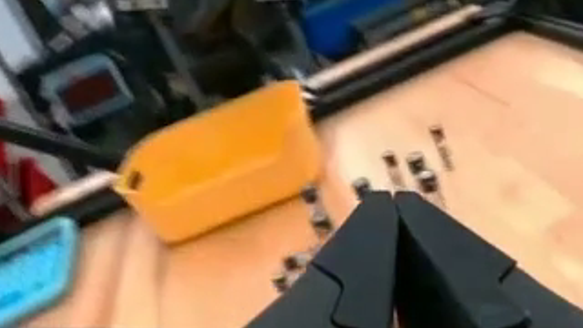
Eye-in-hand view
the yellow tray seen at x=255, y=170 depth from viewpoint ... 21.6 in
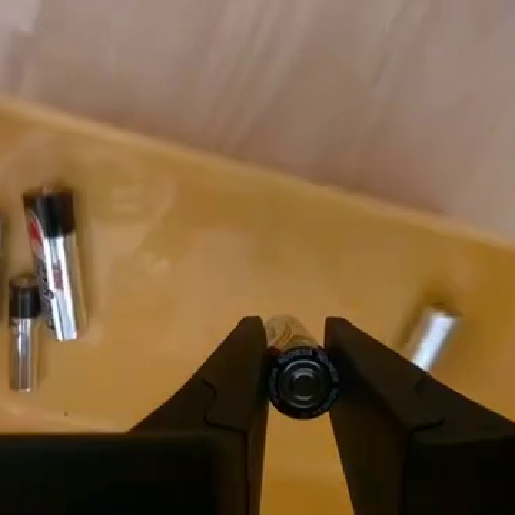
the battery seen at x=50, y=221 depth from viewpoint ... 5.8 in
